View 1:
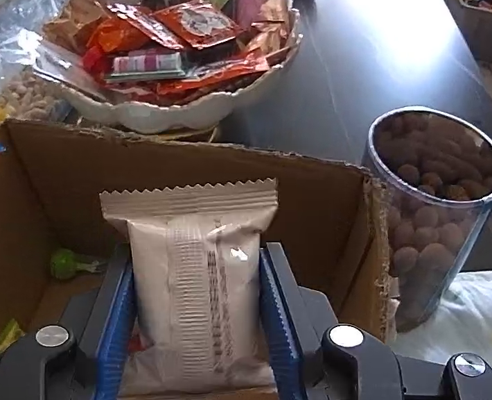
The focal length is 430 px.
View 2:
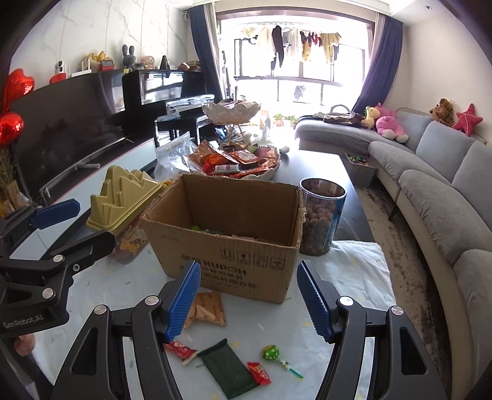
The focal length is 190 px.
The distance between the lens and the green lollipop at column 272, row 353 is 0.207 meters.
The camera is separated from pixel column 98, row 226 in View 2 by 0.304 meters.
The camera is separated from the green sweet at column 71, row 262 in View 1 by 0.317 meters.
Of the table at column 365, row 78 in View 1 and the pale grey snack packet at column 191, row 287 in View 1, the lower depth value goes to the pale grey snack packet.
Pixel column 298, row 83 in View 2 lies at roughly 3.259 meters from the camera.
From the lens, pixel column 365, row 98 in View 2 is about 1.811 meters away.
